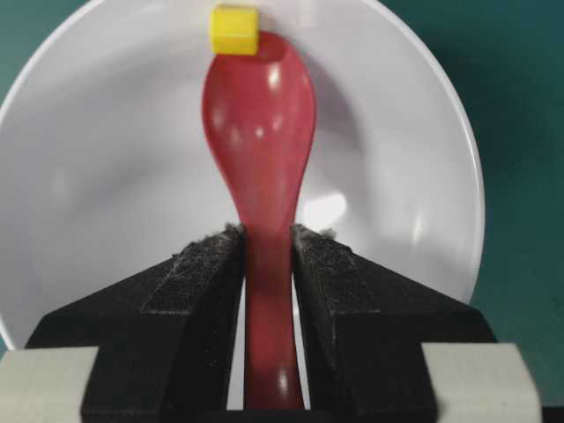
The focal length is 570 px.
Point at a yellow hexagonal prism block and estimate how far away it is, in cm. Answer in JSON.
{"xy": [234, 30], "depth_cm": 18.8}
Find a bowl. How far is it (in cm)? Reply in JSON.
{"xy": [106, 177], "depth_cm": 21.2}
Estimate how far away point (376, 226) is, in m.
0.205
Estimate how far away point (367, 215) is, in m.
0.210
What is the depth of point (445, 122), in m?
0.172
